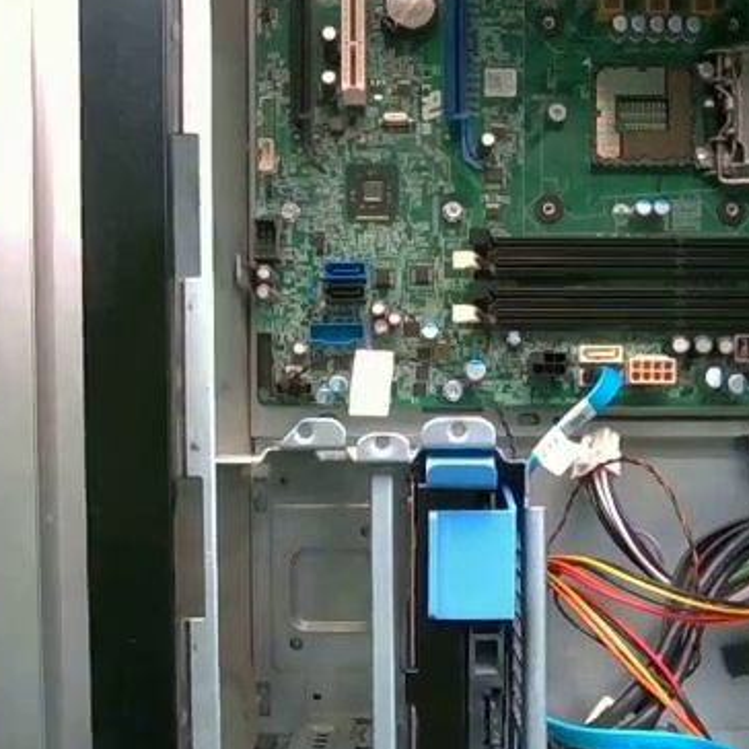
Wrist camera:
How wide is the processor chip at pixel <645, 103> from the gripper's point of view, in cm? Answer in JSON.
=> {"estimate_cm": 3.8}
Compute the norm of the vector from the processor chip at pixel <645, 103> to the motherboard at pixel <511, 192>. Give it in cm. Answer in JSON.
=> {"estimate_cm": 6.5}
